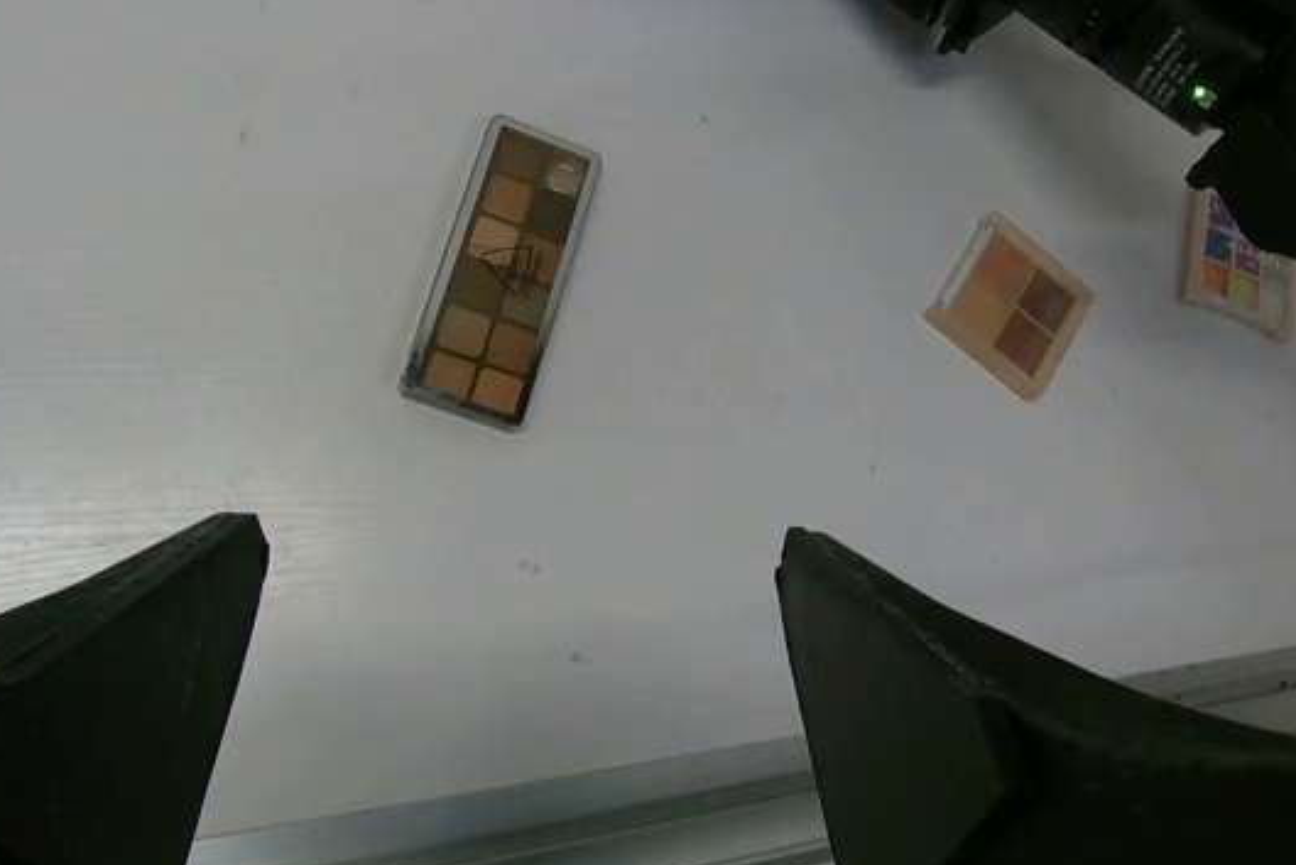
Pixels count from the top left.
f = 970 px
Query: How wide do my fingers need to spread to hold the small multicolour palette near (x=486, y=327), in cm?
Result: That'd be about 5.1 cm.
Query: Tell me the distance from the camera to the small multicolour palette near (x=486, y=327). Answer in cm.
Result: Looks like 39.5 cm.
